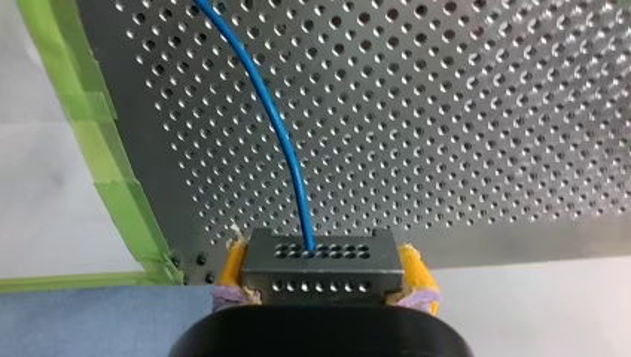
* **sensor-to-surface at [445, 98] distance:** 36 cm.
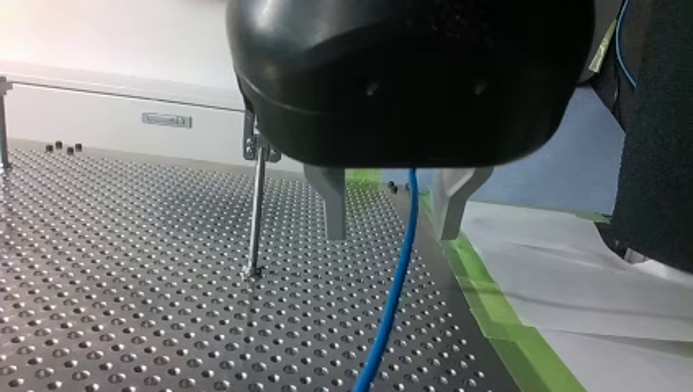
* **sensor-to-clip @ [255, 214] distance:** 43 cm.
